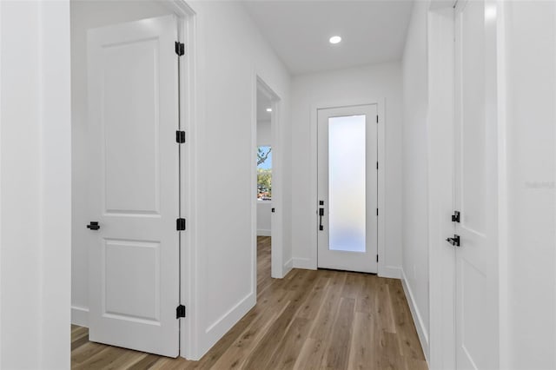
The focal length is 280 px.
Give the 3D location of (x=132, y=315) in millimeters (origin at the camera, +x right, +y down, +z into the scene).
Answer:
(-1071, 963, 2084)

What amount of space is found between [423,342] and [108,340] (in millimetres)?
2359

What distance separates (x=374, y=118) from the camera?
12.8 feet

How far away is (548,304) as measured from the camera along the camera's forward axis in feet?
2.15

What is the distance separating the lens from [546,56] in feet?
2.15

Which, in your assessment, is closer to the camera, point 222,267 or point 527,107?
point 527,107

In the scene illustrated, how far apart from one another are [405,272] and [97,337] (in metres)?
3.13

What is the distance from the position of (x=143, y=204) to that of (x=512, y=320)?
2.07m

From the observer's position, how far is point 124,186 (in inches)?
82.6

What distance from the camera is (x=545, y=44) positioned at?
66 centimetres

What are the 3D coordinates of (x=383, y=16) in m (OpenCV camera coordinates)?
(1.07, -1.70, 2.87)

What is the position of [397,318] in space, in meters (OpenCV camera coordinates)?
(1.11, 1.24, 2.63)

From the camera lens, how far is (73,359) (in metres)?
1.97

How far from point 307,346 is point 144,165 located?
1.82 metres

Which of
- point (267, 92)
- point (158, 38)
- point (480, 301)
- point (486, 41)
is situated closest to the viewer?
point (486, 41)

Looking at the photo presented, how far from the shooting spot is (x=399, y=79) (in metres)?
3.82

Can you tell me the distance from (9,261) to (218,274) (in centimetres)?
148

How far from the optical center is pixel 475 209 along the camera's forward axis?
1.43m

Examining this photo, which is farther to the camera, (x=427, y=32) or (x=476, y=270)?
(x=427, y=32)

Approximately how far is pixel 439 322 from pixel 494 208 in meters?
1.21

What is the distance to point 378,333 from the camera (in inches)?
92.7

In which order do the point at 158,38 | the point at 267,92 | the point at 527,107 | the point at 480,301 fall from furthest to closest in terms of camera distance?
the point at 267,92
the point at 158,38
the point at 480,301
the point at 527,107
